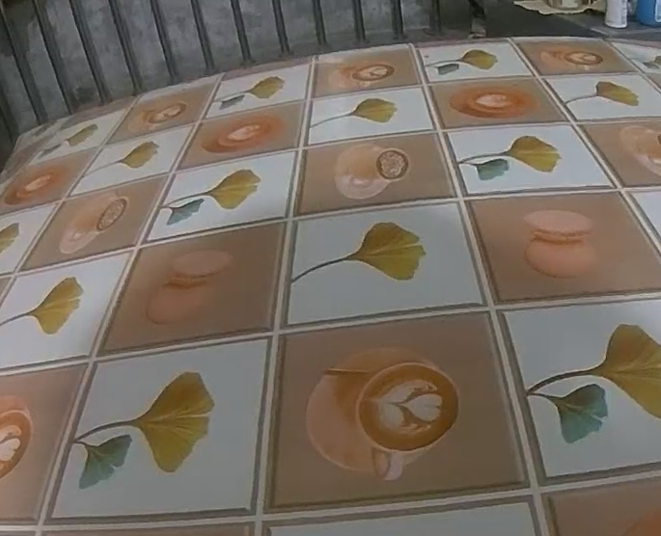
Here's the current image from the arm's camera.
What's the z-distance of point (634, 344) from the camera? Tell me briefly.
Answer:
Judging by eye, point (634, 344) is 23.6 cm from the camera.
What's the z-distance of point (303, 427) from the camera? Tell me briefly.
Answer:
Judging by eye, point (303, 427) is 23.1 cm from the camera.
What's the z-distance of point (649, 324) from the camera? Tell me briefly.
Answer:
Judging by eye, point (649, 324) is 24.3 cm from the camera.
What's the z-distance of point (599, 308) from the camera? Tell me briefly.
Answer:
Judging by eye, point (599, 308) is 25.6 cm from the camera.
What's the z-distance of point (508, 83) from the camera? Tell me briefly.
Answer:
Judging by eye, point (508, 83) is 48.1 cm from the camera.
